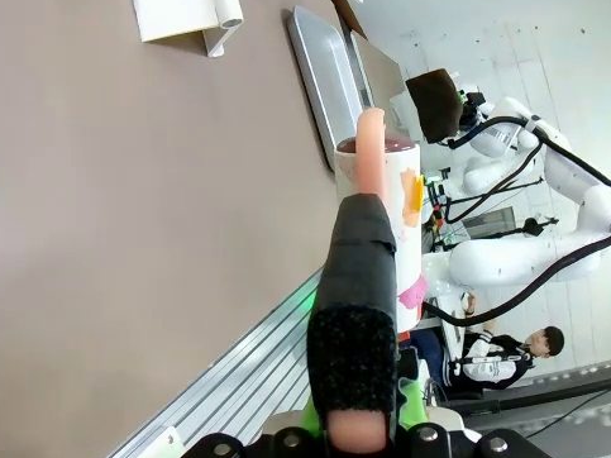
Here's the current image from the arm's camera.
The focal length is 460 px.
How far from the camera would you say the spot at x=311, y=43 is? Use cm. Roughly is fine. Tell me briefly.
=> The camera is separated from the spot at x=311, y=43 by 92 cm.
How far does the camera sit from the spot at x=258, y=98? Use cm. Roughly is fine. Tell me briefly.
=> From the viewpoint of this photo, the spot at x=258, y=98 is 65 cm away.
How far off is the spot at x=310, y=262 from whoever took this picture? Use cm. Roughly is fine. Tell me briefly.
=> The depth of the spot at x=310, y=262 is 70 cm.
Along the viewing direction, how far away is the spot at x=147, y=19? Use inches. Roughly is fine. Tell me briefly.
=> The spot at x=147, y=19 lies at roughly 17 in from the camera.
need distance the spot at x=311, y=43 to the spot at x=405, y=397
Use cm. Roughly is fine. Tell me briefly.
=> From the spot at x=311, y=43 to the spot at x=405, y=397 it is 91 cm.
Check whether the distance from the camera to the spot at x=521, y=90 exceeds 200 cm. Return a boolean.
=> true
